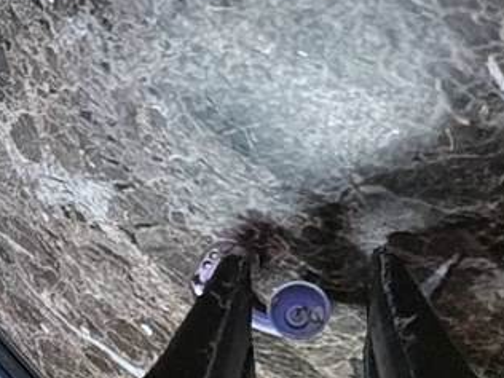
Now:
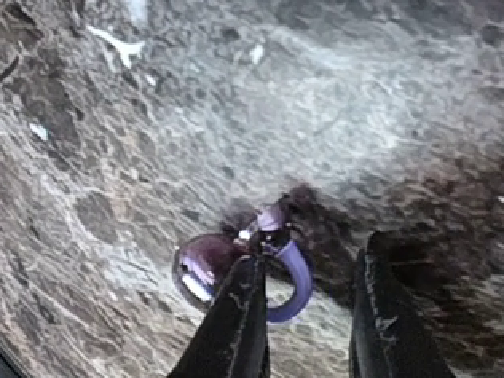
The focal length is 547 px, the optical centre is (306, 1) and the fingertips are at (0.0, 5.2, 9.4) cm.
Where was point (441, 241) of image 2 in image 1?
[260, 103]
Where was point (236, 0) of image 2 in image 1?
out of view
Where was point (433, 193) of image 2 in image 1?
[245, 55]
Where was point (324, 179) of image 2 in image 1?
[168, 57]
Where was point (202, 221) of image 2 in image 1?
[94, 119]
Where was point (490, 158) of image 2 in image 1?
[283, 14]
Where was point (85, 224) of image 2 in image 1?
[19, 148]
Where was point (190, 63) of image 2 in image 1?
out of view
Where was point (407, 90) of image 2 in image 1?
out of view
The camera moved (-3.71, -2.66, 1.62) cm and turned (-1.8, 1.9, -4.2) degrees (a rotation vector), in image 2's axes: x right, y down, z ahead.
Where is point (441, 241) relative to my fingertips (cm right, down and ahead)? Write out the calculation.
In image 1: (260, 103)
Lens distortion: large, but it mostly cancels out here
Corrected for the turn = (260, 103) rotated by (1.8, -1.9, 4.2) degrees = (235, 81)
Shift in x = 235 - 441 = -206 px
Pixels from centre = 235 - 306 = -71 px
Depth = (focal length * move right - pixels from centre * move ahead) / shift = (547 * (-3.71) - (-71) * 1.62) / (-206) = (-2029.37 - (-115.02)) / (-206) = -1914.35 / (-206) = 9.3 cm
Right of the camera: about 2.5 cm
Down from the camera: about 4.5 cm
Offset = (right, down, depth) - fingertips = (2.5, 4.5, 9.3) - (0.0, 5.2, 9.4) = (2.5, -0.7, -0.1) cm
If I closed now, would that point be between the fingertips? maybe
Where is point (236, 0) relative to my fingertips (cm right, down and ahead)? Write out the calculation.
In image 1: out of view, so can't triangulate
Depth by eye: about 10.1 cm
Right of the camera = (x - centre x) * depth / focal length = (236 - 306) * 10.1 / 547 = -1.3 cm
Down from the camera = (y - centre y) * depth / focal length = (0 - 1) * 10.1 / 547 = 0.0 cm
Offset = (right, down, depth) - fingertips = (-1.3, 0.0, 10.1) - (0.0, 5.2, 9.4) = (-1.3, -5.2, 0.7) cm
If I closed now, would that point be between the fingertips? no
